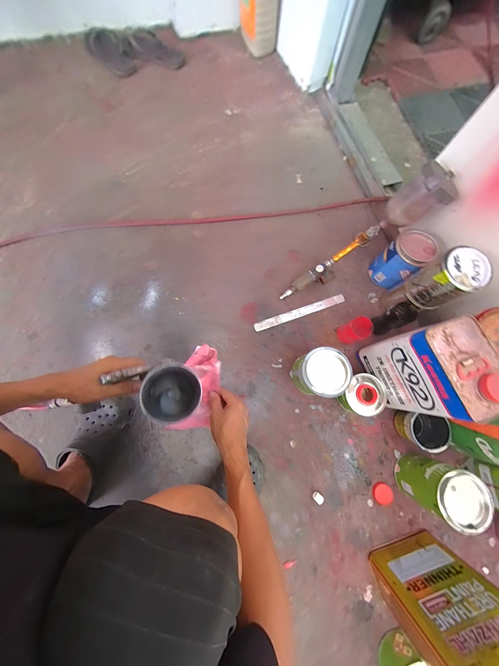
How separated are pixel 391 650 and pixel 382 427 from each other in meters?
0.437

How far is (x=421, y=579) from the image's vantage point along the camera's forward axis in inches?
16.49

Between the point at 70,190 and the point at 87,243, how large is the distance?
0.285 m

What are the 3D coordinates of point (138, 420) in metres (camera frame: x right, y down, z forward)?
(-0.288, 0.227, 0.564)

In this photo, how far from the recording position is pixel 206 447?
56.0 centimetres

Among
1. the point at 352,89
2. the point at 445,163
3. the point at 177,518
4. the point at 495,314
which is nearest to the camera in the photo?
the point at 177,518

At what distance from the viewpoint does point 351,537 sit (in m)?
0.522

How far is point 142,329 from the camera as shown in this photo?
63.3cm

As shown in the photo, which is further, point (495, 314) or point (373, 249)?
point (373, 249)

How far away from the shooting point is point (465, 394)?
14.22 inches

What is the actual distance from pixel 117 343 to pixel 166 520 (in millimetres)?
575

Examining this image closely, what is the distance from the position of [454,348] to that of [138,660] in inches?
20.33

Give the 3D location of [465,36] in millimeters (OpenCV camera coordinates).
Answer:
(933, -1281, 938)

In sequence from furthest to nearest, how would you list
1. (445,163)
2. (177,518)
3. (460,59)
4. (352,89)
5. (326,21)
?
(460,59), (352,89), (326,21), (445,163), (177,518)

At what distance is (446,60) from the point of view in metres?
1.002

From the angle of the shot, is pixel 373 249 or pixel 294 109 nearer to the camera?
pixel 373 249

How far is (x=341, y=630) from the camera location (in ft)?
1.584

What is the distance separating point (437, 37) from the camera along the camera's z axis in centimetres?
94.6

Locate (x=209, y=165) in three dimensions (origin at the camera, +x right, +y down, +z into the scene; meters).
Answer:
(-0.141, -0.595, 0.770)

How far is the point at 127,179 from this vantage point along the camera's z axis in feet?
2.610

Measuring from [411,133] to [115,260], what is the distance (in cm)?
118.6

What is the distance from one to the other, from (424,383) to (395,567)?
395 millimetres

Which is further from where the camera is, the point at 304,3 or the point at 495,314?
the point at 304,3
